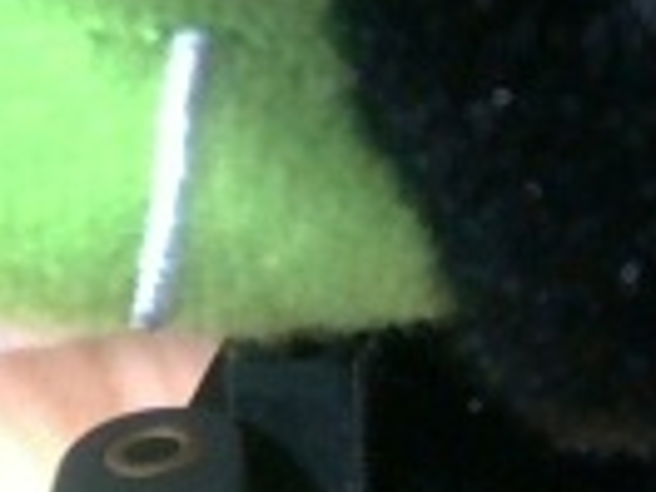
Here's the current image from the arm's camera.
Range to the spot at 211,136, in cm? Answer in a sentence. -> Seen from the camera, the spot at 211,136 lies at a depth of 6.1 cm.
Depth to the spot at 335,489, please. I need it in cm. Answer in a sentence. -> The z-distance from the camera to the spot at 335,489 is 7.8 cm.
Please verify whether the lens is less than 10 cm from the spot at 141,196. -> yes
